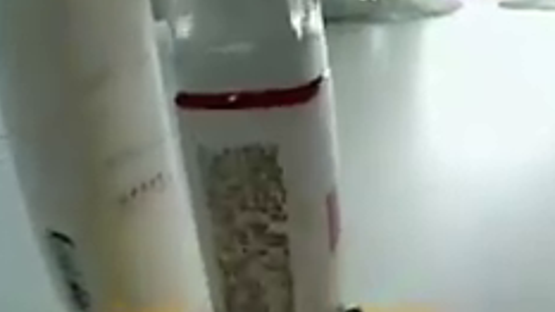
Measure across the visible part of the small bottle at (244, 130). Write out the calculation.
Physical span ≈ 2.7 cm
Edge pixels: (181, 138), (332, 119)
Span in pixels = √((332 - 181)² + (138 - 119)²) = 152 px
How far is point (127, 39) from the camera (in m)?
0.124
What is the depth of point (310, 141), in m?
0.086
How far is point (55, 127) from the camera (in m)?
0.119
